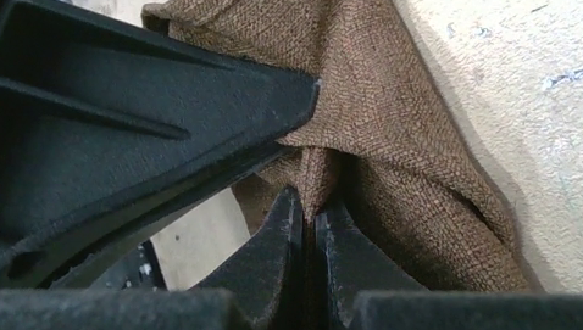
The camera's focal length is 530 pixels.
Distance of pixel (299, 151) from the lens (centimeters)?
13.8 cm
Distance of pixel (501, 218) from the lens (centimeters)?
11.1 cm
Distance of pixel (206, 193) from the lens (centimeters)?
14.1 cm
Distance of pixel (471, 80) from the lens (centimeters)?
11.7 cm
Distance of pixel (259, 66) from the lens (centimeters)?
13.9 cm
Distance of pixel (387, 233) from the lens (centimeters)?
12.9 cm
